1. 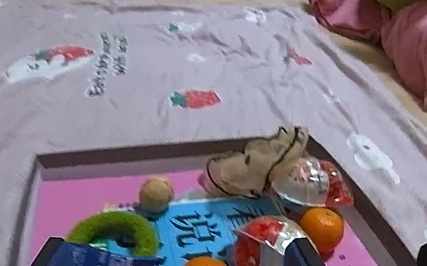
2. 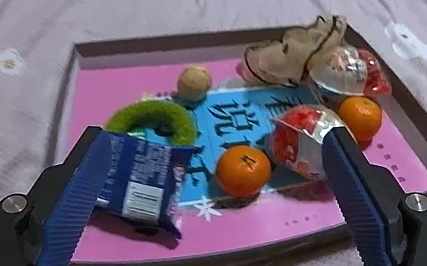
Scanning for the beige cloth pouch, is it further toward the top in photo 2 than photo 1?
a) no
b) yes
b) yes
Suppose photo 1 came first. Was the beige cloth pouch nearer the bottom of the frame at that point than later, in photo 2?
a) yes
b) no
a) yes
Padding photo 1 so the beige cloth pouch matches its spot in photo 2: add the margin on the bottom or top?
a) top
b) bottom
b) bottom
